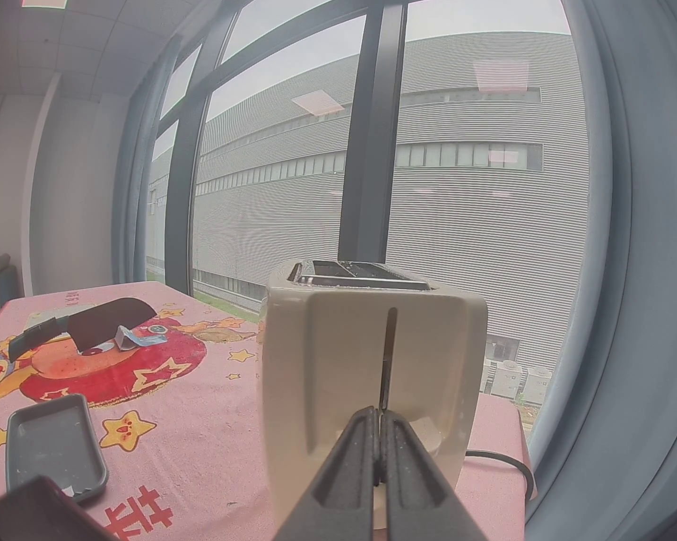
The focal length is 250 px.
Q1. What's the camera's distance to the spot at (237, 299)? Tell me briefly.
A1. Looks like 124.7 cm.

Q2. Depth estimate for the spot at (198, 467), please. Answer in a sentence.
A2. It's 15.7 cm away.

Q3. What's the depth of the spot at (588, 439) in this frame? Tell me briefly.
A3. Roughly 23.3 cm from the viewpoint.

